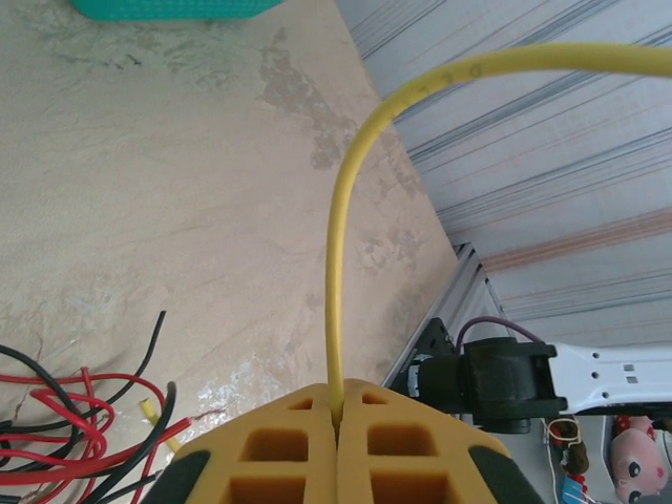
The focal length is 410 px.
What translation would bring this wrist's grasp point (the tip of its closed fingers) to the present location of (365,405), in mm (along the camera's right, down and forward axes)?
(6, -5, -16)

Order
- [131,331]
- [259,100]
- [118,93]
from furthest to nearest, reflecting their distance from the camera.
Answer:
1. [259,100]
2. [118,93]
3. [131,331]

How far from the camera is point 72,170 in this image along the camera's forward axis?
26.6 centimetres

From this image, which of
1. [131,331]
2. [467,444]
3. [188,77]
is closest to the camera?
[467,444]

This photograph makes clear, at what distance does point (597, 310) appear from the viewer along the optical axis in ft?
2.147

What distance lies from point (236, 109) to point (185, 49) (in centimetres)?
6.6

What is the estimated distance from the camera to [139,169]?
301mm

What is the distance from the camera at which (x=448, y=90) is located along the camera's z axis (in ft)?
2.043

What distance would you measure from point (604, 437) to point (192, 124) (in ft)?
3.010

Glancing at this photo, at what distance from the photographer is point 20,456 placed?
8.18 inches

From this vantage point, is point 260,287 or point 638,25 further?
point 638,25

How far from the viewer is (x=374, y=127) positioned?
0.074 meters

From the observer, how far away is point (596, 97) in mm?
534

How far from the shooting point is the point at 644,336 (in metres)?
0.637

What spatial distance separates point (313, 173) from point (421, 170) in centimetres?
30.9

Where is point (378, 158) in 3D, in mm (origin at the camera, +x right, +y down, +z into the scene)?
(64, -125, 559)

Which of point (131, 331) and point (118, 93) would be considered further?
point (118, 93)

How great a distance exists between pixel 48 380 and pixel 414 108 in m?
0.604

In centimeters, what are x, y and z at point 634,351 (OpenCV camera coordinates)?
(27.5, 9.2, 36.8)

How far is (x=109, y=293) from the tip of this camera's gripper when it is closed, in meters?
0.223

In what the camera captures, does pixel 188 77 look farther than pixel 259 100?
No

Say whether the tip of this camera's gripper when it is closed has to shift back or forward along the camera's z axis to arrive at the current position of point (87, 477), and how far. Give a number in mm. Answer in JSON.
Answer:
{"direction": "forward", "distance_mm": 127}

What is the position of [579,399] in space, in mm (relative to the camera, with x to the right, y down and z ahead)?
(220, 133, 360)

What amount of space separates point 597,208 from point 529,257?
4.93 inches

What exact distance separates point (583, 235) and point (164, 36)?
24.10 inches

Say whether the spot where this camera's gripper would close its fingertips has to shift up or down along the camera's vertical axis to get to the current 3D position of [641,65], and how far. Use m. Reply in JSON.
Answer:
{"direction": "up", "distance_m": 0.058}

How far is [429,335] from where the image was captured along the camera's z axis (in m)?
0.525
